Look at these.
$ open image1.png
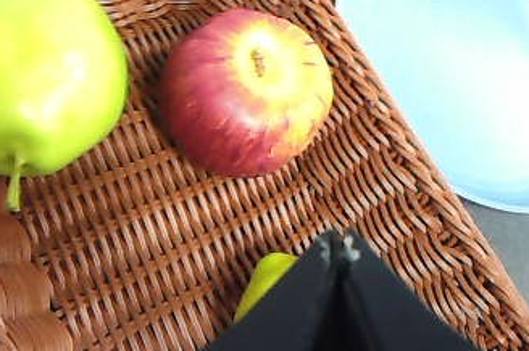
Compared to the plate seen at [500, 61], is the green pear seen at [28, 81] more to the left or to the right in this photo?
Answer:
left
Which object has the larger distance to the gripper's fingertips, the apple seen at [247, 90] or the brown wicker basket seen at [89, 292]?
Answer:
brown wicker basket
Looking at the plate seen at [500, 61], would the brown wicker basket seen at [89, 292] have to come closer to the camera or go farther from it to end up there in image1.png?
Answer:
farther
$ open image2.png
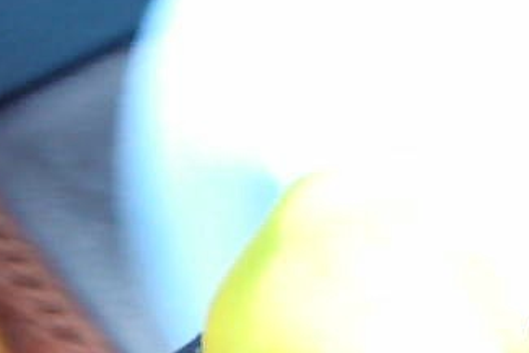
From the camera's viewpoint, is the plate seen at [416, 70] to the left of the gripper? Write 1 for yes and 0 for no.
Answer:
0
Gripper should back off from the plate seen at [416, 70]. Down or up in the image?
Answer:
down
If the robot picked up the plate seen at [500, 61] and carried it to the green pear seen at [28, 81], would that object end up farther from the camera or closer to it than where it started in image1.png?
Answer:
closer
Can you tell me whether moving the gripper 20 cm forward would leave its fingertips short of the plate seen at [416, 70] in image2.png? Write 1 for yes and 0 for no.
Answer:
0
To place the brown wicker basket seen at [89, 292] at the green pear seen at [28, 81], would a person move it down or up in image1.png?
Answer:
up
